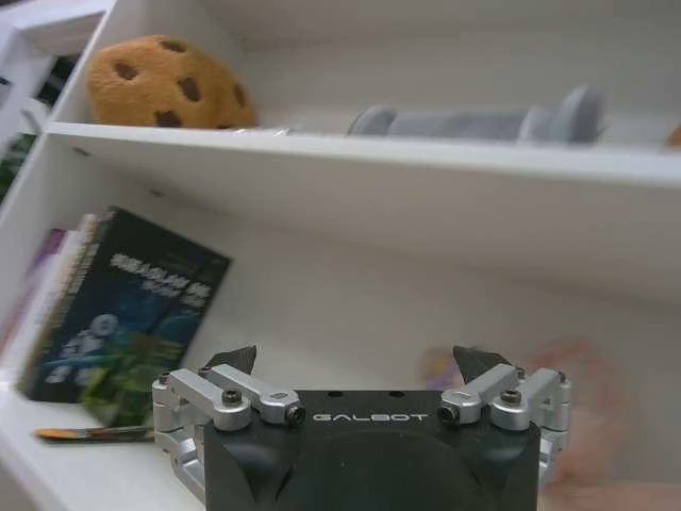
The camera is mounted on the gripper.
Question: What would you say the width of the dark book is?
[1] 18.9 cm
[2] 31.3 cm
Answer: [1]

